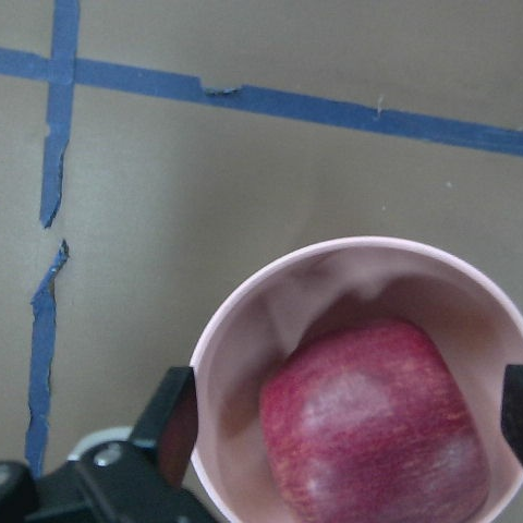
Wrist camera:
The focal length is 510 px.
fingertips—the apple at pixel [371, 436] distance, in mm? 17 millimeters.
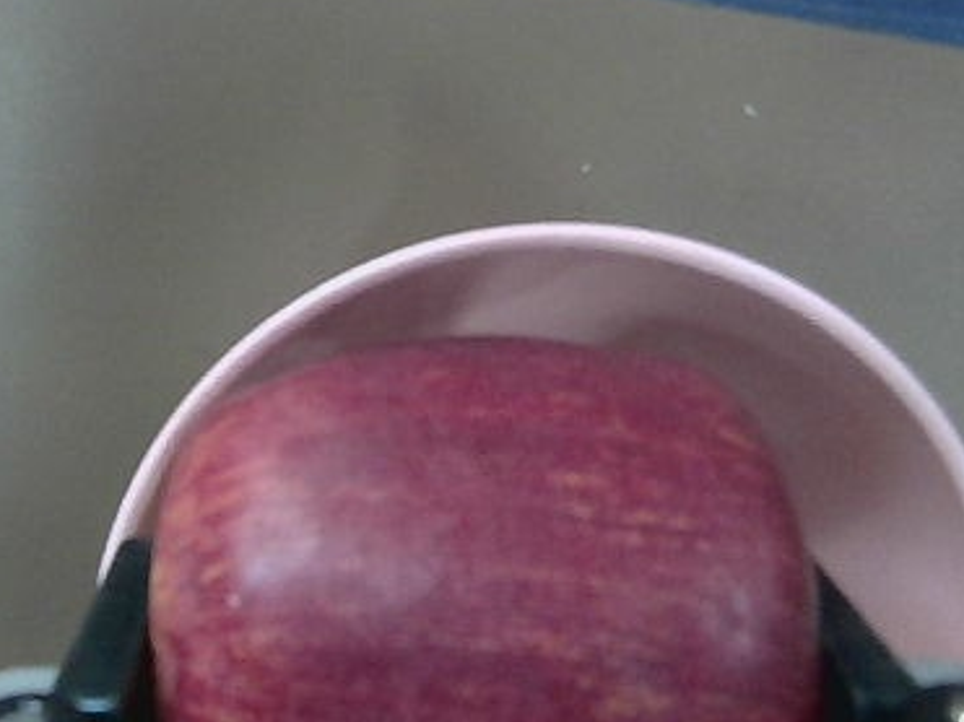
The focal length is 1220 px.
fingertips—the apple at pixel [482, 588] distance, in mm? 42 millimeters.
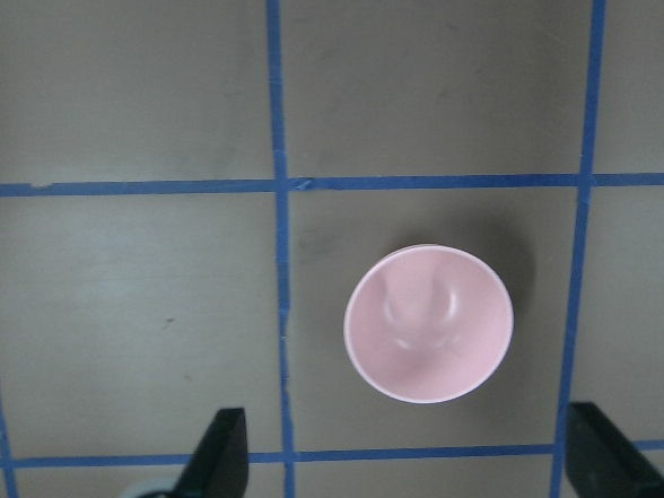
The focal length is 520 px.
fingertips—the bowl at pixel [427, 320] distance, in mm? 273 millimeters.
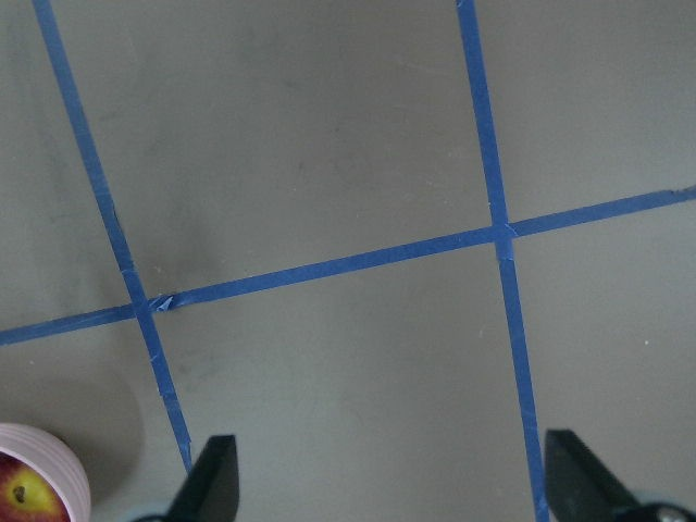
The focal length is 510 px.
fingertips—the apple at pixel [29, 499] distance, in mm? 270 millimeters.
